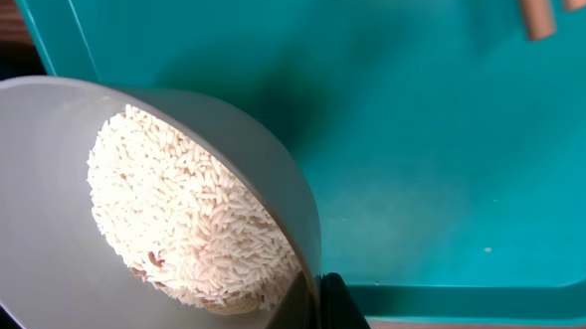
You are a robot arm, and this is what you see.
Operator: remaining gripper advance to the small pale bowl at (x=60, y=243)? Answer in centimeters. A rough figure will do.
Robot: 3
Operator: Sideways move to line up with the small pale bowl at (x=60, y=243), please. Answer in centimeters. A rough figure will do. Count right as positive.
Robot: -10
